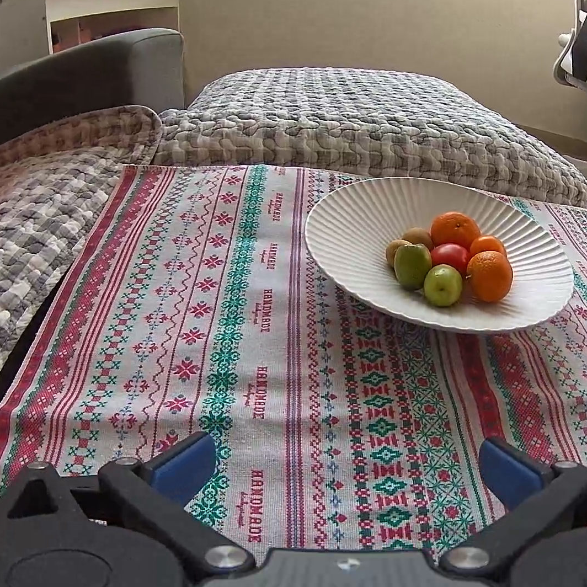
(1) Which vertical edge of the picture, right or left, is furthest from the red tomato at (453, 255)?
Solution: left
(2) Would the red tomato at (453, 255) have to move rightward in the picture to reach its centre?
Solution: no
